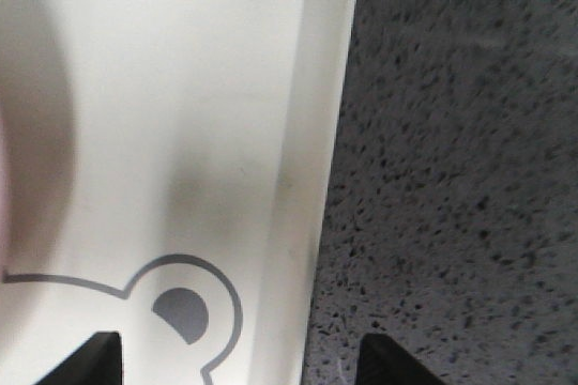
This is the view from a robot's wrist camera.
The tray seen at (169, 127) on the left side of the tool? Yes
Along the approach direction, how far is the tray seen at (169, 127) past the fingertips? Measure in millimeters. 56 mm
